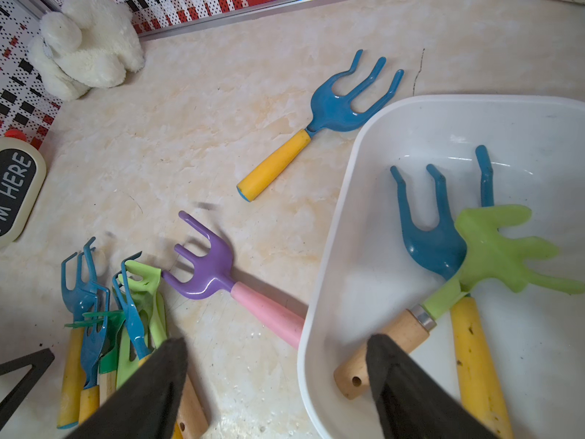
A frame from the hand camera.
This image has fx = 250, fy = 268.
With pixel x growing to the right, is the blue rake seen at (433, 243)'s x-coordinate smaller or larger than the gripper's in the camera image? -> larger
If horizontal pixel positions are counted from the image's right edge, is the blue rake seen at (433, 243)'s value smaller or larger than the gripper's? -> smaller
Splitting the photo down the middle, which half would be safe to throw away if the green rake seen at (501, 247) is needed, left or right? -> left
